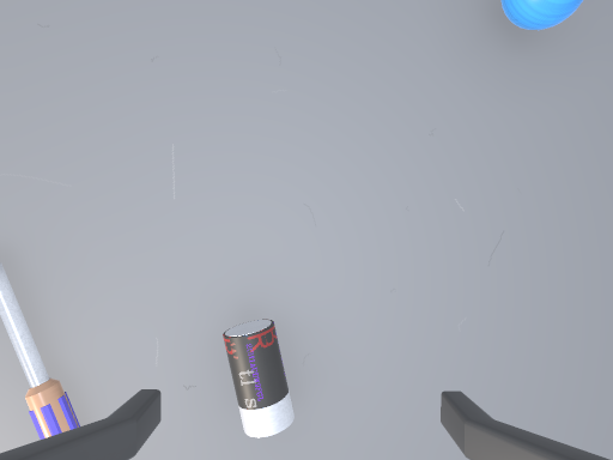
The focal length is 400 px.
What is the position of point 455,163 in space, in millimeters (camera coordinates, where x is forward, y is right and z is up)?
(217, 80, 36)

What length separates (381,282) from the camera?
21.8 centimetres

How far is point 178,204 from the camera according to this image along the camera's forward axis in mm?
212

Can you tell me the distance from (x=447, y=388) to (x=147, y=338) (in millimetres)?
164

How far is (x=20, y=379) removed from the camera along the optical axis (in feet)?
0.695

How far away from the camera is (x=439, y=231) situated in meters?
0.218

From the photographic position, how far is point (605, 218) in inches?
8.74

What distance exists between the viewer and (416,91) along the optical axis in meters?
0.215

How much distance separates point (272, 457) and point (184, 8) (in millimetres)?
241

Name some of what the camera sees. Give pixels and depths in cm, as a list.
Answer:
- screwdriver (43, 388): 19.9 cm
- battery (259, 377): 19.1 cm

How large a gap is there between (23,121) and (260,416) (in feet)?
0.623

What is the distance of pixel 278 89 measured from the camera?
0.696ft

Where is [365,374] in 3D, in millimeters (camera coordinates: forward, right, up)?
(219, 32, -78)

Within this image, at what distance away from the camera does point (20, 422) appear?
213mm

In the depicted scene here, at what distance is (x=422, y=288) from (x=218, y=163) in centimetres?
12.7
